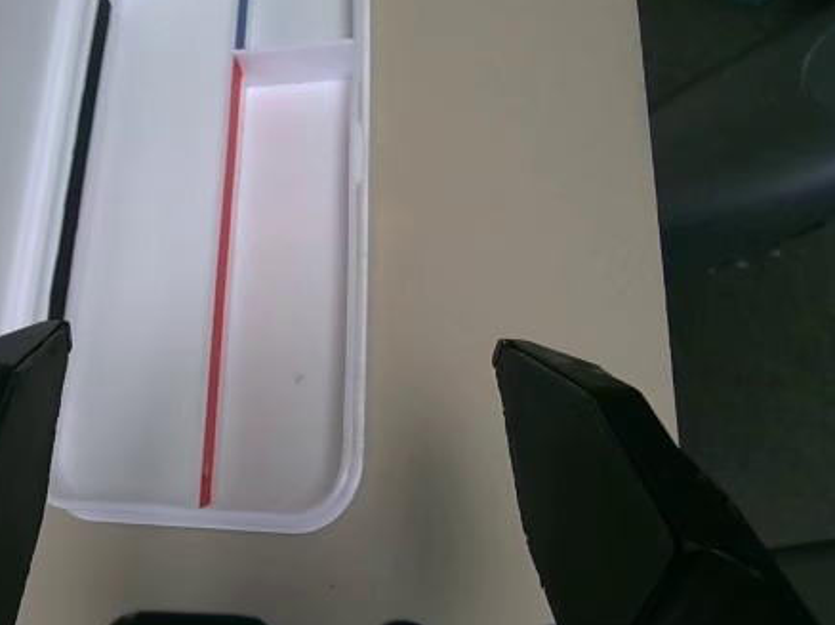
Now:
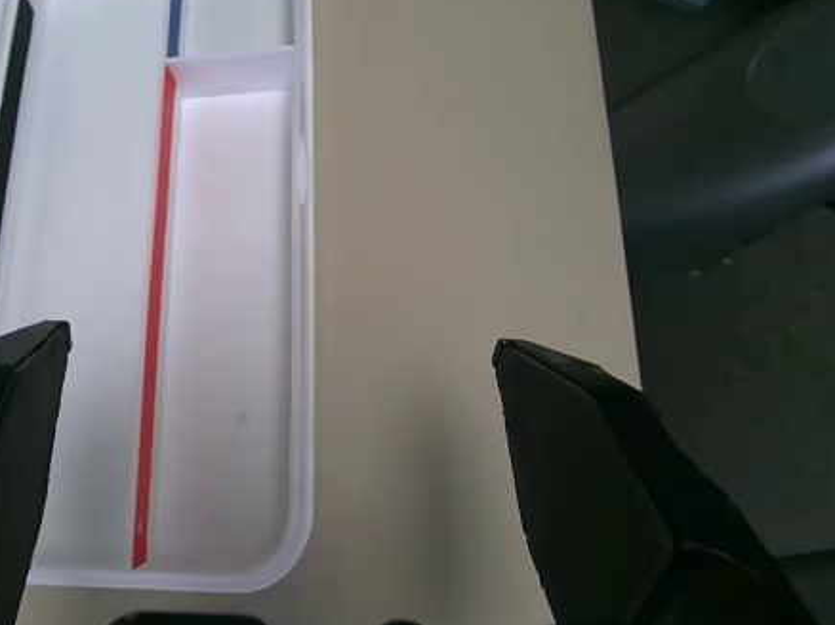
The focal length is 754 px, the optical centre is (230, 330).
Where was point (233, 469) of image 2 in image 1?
[291, 423]
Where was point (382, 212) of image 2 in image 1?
[431, 193]
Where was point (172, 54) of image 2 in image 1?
[239, 46]
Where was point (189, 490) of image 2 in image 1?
[250, 441]
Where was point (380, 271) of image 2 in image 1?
[429, 247]
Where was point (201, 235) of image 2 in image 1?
[264, 212]
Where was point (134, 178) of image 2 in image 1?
[203, 159]
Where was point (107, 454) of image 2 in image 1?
[177, 407]
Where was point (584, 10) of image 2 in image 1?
[628, 6]
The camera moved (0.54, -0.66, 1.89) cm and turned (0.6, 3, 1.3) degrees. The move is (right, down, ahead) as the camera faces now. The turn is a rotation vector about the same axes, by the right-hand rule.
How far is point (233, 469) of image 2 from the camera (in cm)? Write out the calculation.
Match in image 1: (291, 423)
Lens distortion: small
Corrected for the turn = (291, 423) rotated by (-0.6, -3, -1.3) degrees = (254, 430)
Disparity in y = 430 - 469 = -39 px
Pixels from centre = 430 - 330 = 100 px
Depth = (focal length × move down - pixels from centre × move ahead) / disparity = (754 × (-0.66) - 100 × 1.89) / (-39) = (-497.64 - 189) / (-39) = -686.64 / (-39) = 17.6 cm
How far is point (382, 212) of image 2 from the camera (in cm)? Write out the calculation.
Match in image 1: (431, 193)
Lens distortion: small
Corrected for the turn = (431, 193) rotated by (-0.6, -3, -1.3) degrees = (386, 199)
Disparity in y = 199 - 212 = -13 px
Pixels from centre = 199 - 330 = -131 px
Depth = (focal length × move down - pixels from centre × move ahead) / disparity = (754 × (-0.66) - (-131) × 1.89) / (-13) = (-497.64 - (-247.59)) / (-13) = -250.05 / (-13) = 19.2 cm
